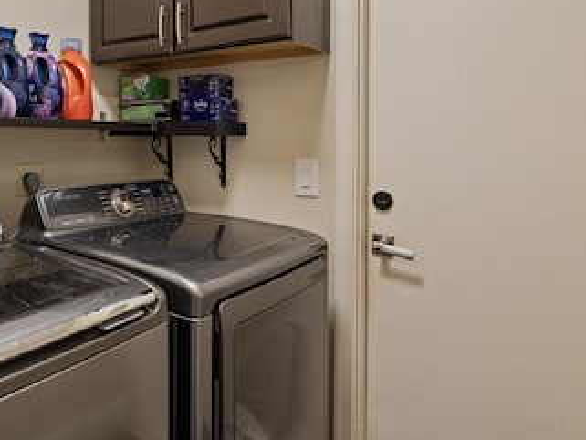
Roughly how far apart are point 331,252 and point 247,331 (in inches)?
24.2

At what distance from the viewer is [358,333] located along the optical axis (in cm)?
191

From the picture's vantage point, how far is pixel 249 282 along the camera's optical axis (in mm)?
1328

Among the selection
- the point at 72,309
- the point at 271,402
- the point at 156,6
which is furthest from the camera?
the point at 156,6

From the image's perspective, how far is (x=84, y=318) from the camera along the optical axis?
93 centimetres

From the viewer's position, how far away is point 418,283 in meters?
1.87

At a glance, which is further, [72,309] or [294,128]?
[294,128]

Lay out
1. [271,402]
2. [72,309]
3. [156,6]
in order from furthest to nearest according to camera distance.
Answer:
[156,6] → [271,402] → [72,309]

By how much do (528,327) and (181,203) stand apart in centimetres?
121

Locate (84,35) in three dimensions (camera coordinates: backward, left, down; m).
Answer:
(-1.90, 0.84, -0.74)

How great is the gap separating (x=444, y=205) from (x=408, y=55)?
1.65 ft

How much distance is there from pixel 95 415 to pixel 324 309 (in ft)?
3.04

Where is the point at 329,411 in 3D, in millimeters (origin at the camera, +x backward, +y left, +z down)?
(-1988, -106, 669)

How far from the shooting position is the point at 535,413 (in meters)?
1.77

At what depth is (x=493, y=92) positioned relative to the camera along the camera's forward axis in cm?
169

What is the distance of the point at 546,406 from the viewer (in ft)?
5.76

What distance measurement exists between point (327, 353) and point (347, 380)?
0.46 ft

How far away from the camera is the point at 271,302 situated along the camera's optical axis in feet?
4.66

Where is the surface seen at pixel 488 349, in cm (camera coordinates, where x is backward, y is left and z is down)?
(-181, -57, 39)

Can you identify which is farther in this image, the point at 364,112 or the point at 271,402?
the point at 364,112

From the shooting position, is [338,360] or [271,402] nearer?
[271,402]

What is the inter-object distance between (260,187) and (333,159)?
1.01 ft

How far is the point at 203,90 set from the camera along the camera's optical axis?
189 cm
